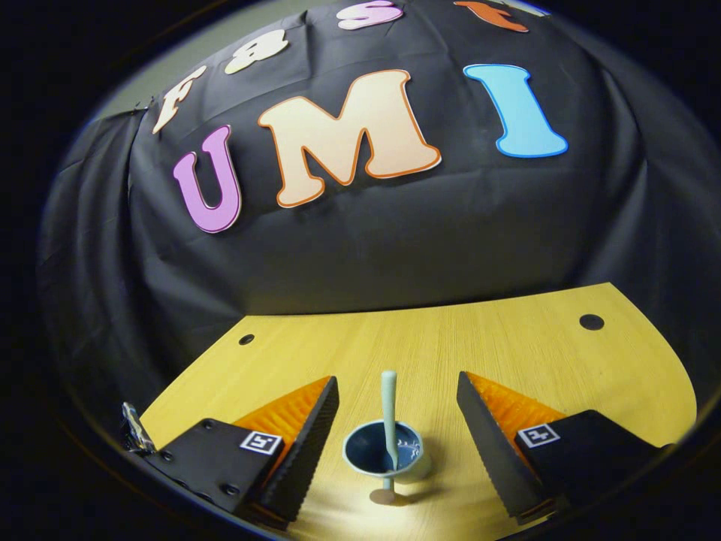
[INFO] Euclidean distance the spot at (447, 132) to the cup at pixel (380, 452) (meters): 0.616
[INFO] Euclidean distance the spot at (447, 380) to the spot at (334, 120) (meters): 0.626
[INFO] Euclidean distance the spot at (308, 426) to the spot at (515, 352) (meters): 0.375
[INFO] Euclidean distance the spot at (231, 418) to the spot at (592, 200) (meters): 0.932
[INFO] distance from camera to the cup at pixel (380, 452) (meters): 0.199
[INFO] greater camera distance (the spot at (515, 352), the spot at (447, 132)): spot at (447, 132)
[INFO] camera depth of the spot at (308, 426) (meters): 0.086
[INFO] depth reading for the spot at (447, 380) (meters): 0.321
